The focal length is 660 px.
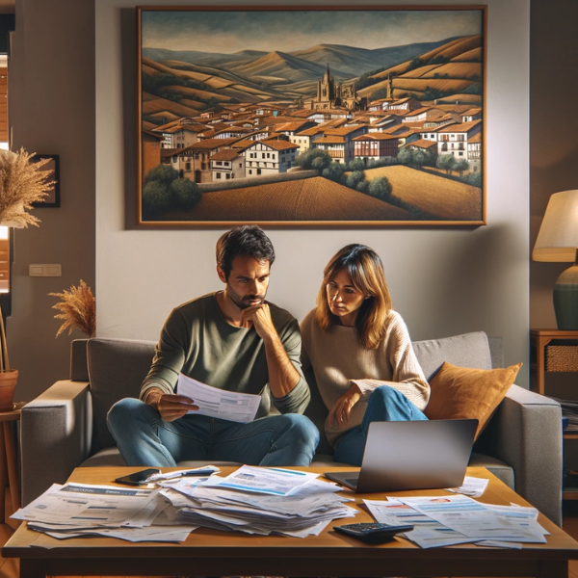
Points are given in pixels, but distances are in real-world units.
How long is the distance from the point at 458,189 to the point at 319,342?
0.97 meters

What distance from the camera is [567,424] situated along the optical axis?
260 centimetres

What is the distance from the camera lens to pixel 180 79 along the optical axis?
2.79 m

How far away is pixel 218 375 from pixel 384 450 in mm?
895

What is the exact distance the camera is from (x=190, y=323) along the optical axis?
219 cm

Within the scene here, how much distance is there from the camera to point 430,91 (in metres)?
2.81

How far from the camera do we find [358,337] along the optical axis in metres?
2.31

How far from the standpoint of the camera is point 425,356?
2.53 metres

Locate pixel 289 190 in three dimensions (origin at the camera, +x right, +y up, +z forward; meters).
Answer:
(0.00, 0.42, 2.80)

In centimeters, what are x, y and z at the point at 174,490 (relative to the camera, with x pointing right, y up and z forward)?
(-24, -42, 138)

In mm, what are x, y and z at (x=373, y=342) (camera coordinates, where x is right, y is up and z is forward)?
(290, -184, 2279)

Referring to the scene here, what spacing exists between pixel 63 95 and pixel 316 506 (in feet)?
8.63

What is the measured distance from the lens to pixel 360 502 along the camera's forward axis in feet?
4.53

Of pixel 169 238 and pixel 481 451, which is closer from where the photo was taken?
pixel 481 451

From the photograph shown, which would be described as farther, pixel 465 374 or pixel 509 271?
pixel 509 271

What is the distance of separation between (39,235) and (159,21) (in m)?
1.21

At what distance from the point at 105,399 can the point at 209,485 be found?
45.7 inches

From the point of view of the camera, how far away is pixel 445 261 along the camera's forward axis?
2828 millimetres

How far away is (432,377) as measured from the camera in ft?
8.18

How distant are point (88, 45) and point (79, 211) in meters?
0.79

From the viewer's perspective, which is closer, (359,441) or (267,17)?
(359,441)
